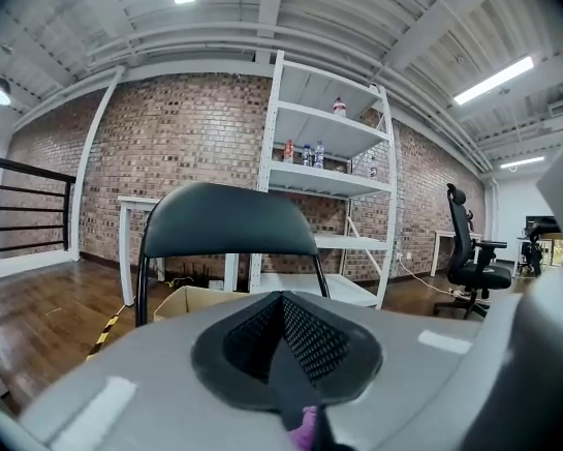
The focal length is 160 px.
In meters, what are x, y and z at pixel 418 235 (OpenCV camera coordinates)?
(2.091, 0.172, 1.939)

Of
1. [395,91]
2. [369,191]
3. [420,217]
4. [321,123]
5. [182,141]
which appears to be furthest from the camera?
[420,217]

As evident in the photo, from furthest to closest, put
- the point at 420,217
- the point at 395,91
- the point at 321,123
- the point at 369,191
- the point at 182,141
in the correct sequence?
the point at 420,217 > the point at 395,91 > the point at 182,141 > the point at 369,191 > the point at 321,123

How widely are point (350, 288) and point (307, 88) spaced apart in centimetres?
177.7

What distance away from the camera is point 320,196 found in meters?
1.540

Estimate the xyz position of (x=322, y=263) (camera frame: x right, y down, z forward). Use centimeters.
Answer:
(42.9, 39.5, 157.8)

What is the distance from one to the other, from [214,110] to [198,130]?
288 mm

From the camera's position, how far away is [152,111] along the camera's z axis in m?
1.179

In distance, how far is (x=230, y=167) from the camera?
4.597 ft

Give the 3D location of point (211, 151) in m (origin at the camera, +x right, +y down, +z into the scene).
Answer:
(-0.689, -0.723, 1.353)

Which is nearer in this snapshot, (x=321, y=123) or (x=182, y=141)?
(x=321, y=123)

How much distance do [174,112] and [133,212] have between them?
1156 millimetres

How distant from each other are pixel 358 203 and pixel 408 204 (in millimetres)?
949

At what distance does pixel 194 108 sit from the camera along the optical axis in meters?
1.279

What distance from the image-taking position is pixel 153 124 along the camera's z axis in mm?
1200

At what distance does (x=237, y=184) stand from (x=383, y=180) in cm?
178.3

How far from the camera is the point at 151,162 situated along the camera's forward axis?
1.235 metres

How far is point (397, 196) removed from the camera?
1.808m

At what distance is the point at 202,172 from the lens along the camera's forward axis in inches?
53.17

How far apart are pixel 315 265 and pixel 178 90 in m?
2.229

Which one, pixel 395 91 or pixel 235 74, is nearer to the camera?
pixel 235 74

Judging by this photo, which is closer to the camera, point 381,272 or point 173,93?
point 381,272

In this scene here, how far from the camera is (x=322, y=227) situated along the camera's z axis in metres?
1.579
